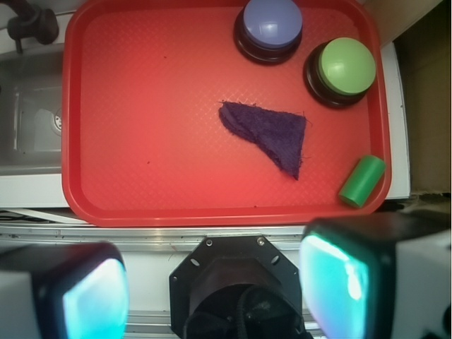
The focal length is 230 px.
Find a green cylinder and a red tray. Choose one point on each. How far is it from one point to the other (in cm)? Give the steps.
Green cylinder: at (362, 180), depth ≈ 27.4 cm
Red tray: at (142, 106), depth ≈ 29.3 cm
Offset in the image plane ≈ 28.6 cm
Depth offset = 29.3 - 27.4 = 1.9 cm
Distance = √(offset in the image plane² + depth offset²) = √(28.6² + 1.9²) = 28.7 cm
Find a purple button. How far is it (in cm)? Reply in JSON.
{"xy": [270, 27], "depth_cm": 26.5}
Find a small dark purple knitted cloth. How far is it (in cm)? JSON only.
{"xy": [270, 134], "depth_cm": 28.0}
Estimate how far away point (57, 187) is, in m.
0.288
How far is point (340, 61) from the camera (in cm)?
26.2
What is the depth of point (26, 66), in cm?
29.7
